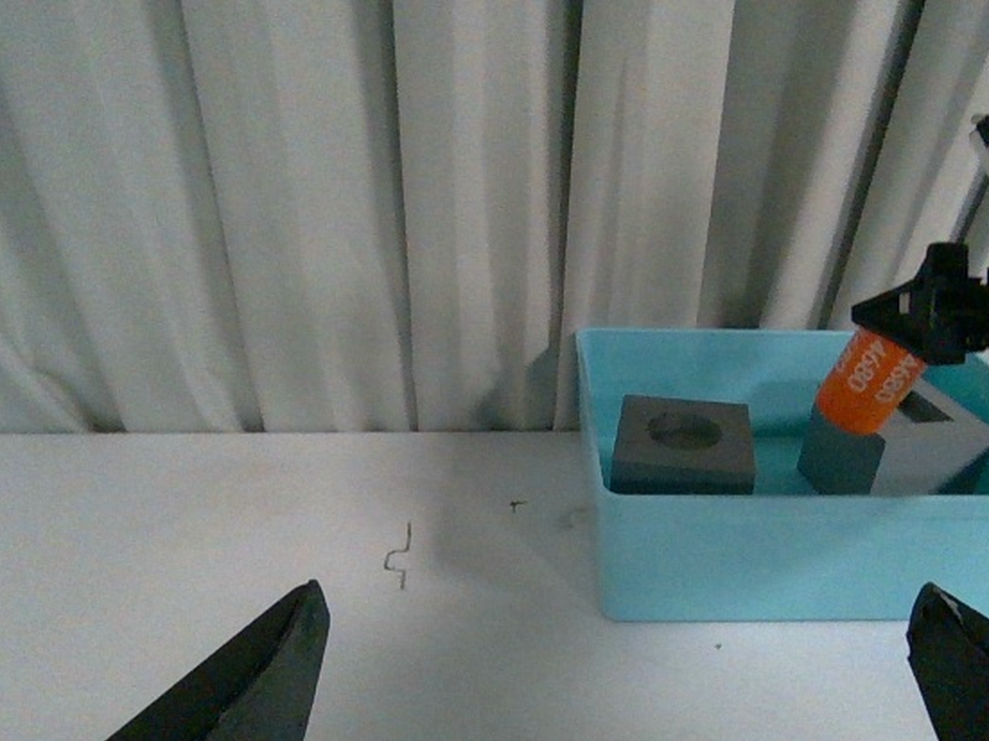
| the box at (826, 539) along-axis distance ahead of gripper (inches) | 9.5 |
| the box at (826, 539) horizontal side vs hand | right |
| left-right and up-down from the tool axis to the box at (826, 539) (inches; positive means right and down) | 6.0, 7.0 |
